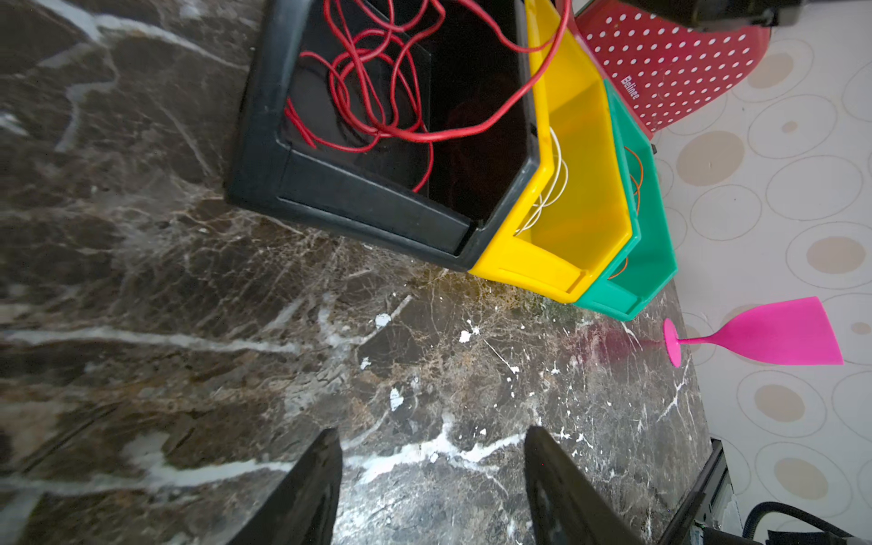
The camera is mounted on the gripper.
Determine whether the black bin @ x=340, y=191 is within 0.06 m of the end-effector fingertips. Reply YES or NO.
NO.

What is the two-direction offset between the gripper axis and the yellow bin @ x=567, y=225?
Right 0.112 m; up 0.006 m.

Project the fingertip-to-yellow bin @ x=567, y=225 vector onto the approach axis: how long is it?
0.178 m.

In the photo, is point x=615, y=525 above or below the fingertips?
Below.

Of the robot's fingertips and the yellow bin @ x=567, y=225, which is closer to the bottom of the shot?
The robot's fingertips.

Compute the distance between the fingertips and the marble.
0.093 m.

